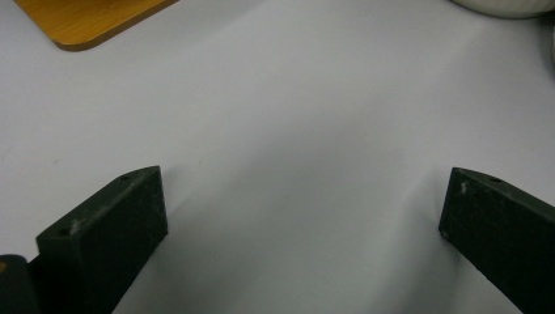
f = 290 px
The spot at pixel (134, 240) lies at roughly 2.6 inches from the camera.
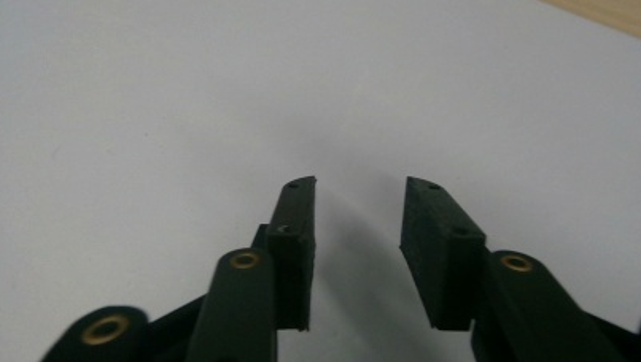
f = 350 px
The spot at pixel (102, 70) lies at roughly 6.4 inches from the camera.
